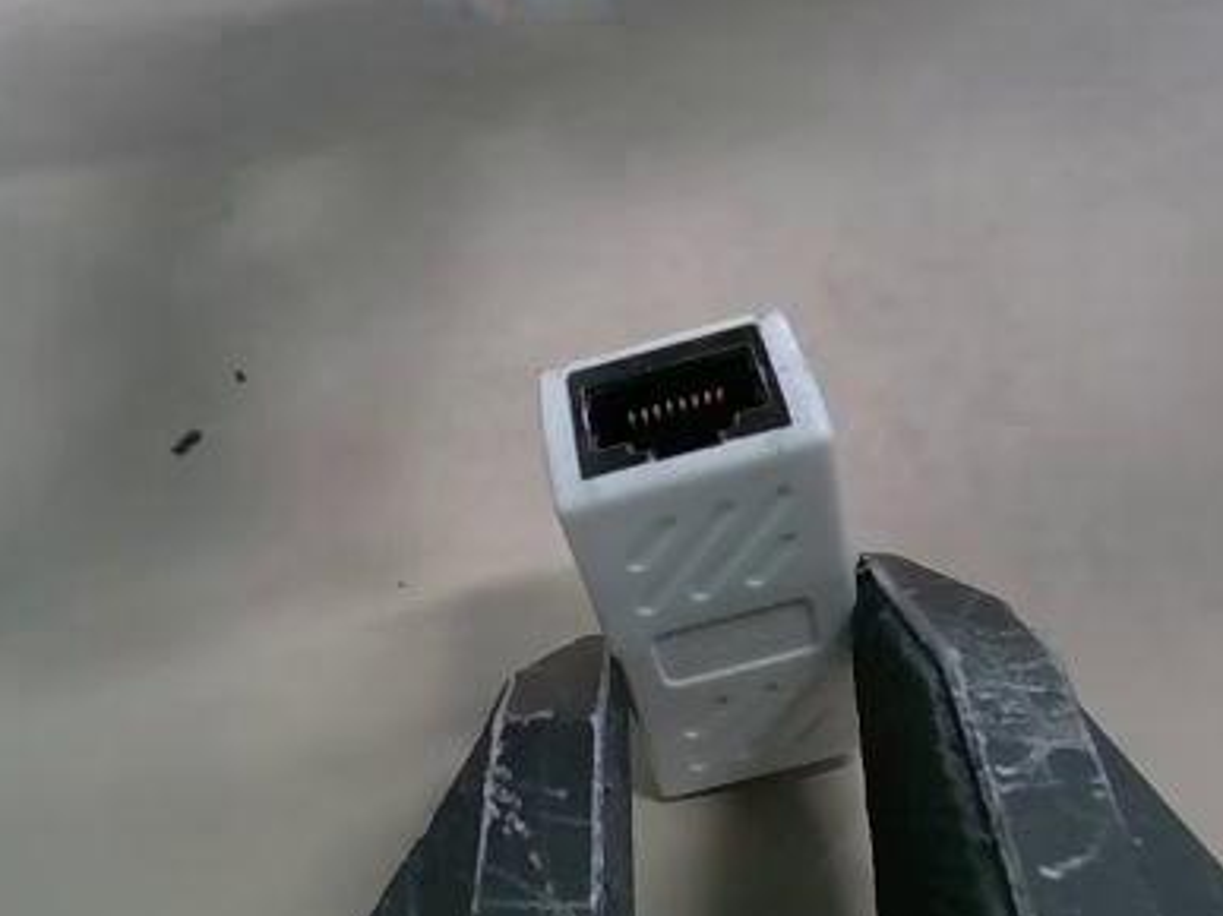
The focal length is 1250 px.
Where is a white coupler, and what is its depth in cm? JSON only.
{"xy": [690, 566], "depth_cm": 9.0}
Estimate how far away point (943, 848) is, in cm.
7.1
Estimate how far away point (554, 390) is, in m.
0.092
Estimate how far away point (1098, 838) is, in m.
0.066
